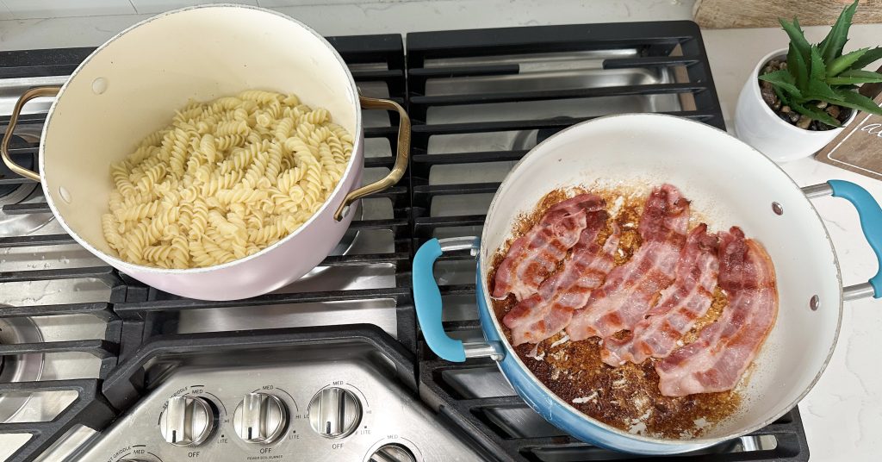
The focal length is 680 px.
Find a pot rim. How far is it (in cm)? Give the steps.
Position in the image: (593, 420)
Edges: (481, 247), (831, 351)
Size in the image = √((831 − 481)² + (351 − 247)²) = 365 px
Real size ≈ 25.3 cm
Distance from the camera = focal length × real size ÷ size in the image = 680 × 25.3 ÷ 365 = 47.1 cm
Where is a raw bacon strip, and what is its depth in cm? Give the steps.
Position in the image: (731, 327)
Edges: (691, 394), (765, 251)
Size in the image = √((765 − 691)² + (394 − 251)²) = 161 px
Real size ≈ 13.7 cm
Distance from the camera = focal length × real size ÷ size in the image = 680 × 13.7 ÷ 161 = 57.9 cm
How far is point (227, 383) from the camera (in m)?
0.536
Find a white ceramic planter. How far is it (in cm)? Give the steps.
Position in the image: (773, 127)
Edges: (741, 94), (810, 154)
Size in the image = √((810 − 741)² + (154 − 94)²) = 91 px
Real size ≈ 8.3 cm
Distance from the camera = focal length × real size ÷ size in the image = 680 × 8.3 ÷ 91 = 62.0 cm
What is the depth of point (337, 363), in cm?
54.4
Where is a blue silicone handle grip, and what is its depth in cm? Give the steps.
Position in the image: (432, 304)
Edges: (419, 246), (444, 358)
Size in the image = √((444 − 419)² + (358 − 246)²) = 115 px
Real size ≈ 8.3 cm
Distance from the camera = focal length × real size ÷ size in the image = 680 × 8.3 ÷ 115 = 49.1 cm
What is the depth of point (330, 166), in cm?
55.6
